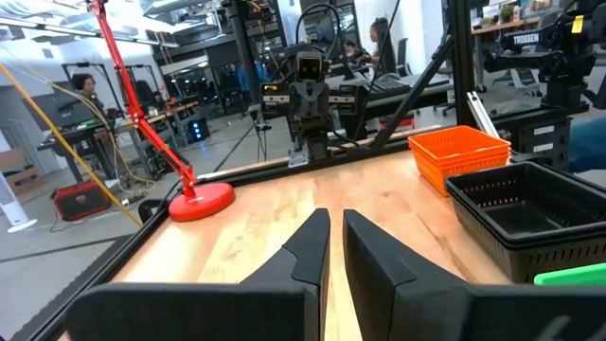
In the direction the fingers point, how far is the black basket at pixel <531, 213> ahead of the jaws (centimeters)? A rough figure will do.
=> 26 cm.
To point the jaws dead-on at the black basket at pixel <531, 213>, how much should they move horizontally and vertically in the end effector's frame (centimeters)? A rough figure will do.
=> Right 28 cm, down 13 cm.
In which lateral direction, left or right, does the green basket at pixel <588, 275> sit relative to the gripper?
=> Right.
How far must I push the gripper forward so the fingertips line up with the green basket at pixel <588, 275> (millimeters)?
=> 79 mm.
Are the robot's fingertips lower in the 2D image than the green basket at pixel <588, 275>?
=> No.
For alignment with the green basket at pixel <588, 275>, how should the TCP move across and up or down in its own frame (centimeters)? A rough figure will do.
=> Right 19 cm, down 8 cm.
